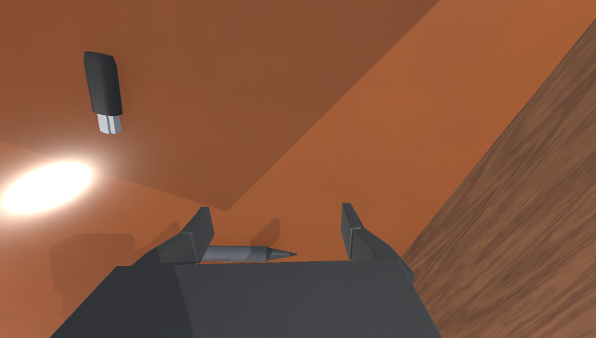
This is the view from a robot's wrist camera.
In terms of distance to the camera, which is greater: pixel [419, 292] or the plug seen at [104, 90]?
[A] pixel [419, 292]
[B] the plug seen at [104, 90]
A
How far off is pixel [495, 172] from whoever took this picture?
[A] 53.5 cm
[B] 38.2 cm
A
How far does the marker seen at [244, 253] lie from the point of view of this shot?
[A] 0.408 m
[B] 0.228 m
B
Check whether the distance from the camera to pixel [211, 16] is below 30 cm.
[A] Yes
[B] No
A
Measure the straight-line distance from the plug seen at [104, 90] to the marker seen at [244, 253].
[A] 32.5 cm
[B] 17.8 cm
B
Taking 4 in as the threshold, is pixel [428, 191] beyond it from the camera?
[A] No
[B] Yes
B
